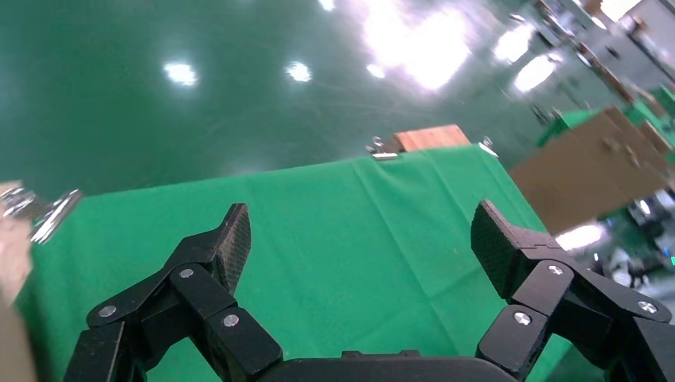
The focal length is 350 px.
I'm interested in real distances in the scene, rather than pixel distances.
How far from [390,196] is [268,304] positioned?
362mm

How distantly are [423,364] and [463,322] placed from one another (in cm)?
69.5

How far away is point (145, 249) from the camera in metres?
0.47

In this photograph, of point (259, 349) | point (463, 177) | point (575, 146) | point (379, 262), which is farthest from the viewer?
point (575, 146)

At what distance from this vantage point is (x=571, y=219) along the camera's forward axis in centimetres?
152.1

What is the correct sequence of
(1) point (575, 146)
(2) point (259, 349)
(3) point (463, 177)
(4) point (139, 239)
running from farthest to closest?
(1) point (575, 146), (3) point (463, 177), (4) point (139, 239), (2) point (259, 349)

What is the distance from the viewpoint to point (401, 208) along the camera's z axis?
2.468 ft

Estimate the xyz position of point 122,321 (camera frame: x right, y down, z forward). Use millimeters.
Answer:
(-55, 33, 88)

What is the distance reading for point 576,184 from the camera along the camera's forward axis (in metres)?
1.47

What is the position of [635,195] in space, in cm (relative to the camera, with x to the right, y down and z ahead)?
(115.8, 0.1, 133.6)

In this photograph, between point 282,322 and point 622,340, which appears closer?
point 622,340

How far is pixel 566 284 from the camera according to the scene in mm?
99

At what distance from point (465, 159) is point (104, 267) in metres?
0.88

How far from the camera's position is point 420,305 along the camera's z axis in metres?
0.66

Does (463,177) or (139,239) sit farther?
(463,177)

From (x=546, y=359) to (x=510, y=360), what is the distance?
32.86 inches

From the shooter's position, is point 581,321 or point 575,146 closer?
point 581,321

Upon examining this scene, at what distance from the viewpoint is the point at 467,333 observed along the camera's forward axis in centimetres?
68.1

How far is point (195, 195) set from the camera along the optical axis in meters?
0.54

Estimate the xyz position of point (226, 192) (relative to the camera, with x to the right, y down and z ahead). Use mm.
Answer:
(-183, -4, 566)

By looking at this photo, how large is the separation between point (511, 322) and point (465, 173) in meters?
0.92

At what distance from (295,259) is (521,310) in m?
0.50

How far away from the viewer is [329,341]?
537 millimetres
